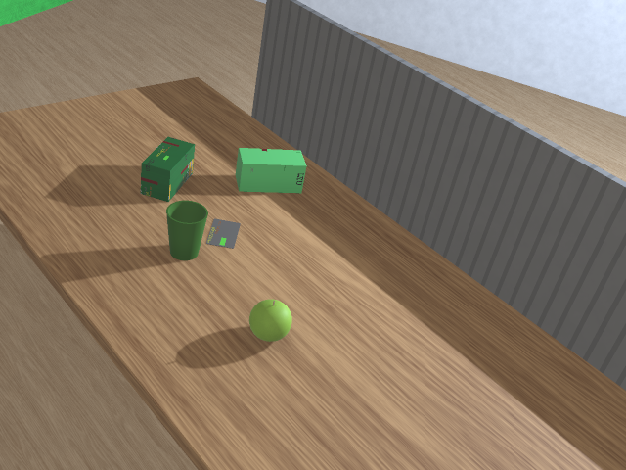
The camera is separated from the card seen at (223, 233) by 1.42 m.
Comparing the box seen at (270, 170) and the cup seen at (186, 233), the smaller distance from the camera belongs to the cup.
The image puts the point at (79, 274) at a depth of 1.26 m.
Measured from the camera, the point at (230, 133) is 1.75 m away.
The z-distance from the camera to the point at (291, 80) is 2.03 m.
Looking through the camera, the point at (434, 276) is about 1.43 m away.
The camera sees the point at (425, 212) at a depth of 1.79 m.
